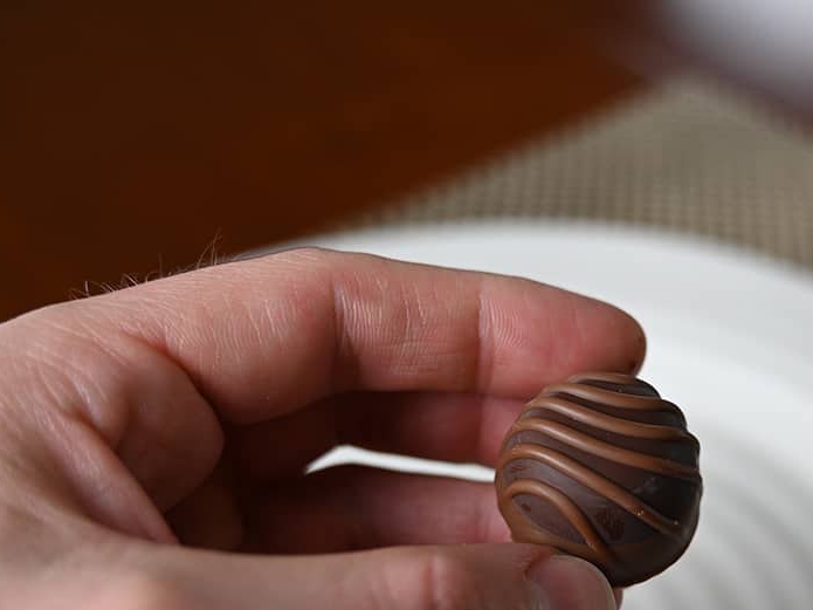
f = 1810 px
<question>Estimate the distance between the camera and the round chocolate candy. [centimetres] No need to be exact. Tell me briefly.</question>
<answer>I'd say 22 cm.</answer>
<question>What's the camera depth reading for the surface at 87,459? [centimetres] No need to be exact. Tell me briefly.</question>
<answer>The depth is 21 cm.</answer>
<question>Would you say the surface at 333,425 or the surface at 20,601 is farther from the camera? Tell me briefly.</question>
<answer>That would be the surface at 333,425.</answer>
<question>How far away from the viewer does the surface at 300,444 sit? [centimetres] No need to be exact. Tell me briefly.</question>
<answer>27 cm, roughly.</answer>
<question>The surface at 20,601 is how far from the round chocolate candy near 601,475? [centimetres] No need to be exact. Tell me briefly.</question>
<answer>I get 7 cm.</answer>
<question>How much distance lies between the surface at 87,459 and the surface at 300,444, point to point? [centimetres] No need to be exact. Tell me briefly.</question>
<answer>It comes to 6 cm.</answer>
